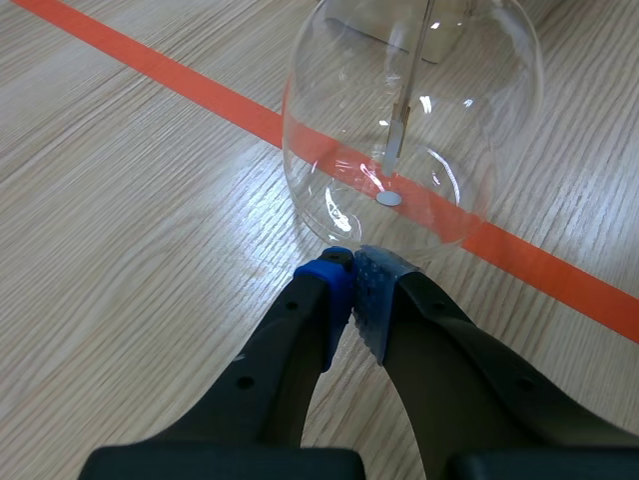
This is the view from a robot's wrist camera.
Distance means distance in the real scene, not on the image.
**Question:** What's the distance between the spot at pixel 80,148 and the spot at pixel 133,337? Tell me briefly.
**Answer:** I get 11.5cm.

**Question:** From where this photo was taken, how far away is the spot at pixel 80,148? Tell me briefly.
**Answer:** It's about 21.0cm away.

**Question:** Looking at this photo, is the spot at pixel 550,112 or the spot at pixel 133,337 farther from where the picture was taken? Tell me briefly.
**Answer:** My answer is the spot at pixel 550,112.

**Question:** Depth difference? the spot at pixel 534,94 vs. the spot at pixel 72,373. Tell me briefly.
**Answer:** Around 7.2cm, I think.

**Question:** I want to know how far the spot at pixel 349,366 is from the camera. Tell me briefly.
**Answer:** Its depth is about 15.7cm.

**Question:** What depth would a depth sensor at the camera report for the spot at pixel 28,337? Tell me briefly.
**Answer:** Roughly 16.3cm from the viewpoint.

